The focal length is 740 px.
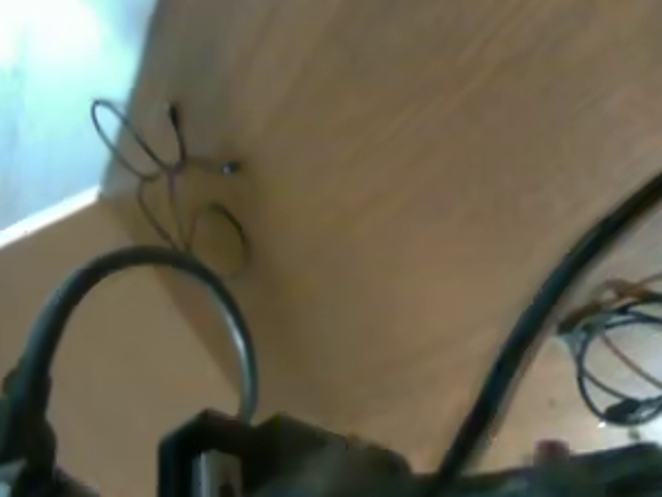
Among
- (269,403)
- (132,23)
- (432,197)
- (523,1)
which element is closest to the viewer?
(523,1)

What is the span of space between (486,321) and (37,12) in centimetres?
41.7

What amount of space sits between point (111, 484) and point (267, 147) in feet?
1.709

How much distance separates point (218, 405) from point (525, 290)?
0.632m

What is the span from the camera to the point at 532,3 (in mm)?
365

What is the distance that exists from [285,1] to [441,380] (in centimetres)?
32.9

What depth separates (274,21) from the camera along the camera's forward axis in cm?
55.1

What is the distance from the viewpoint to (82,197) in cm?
103.4

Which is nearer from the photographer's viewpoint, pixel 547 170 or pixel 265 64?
pixel 547 170

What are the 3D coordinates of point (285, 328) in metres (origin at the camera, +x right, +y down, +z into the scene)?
(-0.044, 0.085, 0.815)

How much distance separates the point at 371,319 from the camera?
661 mm

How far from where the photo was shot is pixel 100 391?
0.987 m

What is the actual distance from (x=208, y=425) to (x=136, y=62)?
2.113ft

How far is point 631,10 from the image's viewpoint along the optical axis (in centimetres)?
32.2

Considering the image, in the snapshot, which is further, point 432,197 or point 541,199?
point 432,197

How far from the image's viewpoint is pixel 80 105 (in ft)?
2.553

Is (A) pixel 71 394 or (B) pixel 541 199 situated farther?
(A) pixel 71 394

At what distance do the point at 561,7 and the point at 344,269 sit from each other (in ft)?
1.136

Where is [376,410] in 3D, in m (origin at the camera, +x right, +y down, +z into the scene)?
(0.048, 0.160, 0.745)

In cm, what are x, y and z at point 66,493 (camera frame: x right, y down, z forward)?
(-4.0, 3.8, 12.5)

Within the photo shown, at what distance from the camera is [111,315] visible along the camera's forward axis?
3.349ft

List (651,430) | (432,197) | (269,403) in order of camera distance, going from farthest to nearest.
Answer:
(269,403)
(432,197)
(651,430)

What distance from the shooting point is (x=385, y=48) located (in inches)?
18.53
